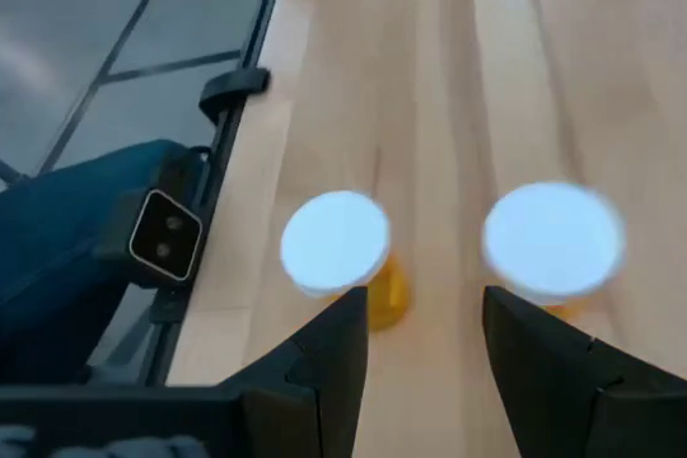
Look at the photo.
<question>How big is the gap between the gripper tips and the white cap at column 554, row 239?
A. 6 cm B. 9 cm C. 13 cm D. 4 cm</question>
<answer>A. 6 cm</answer>
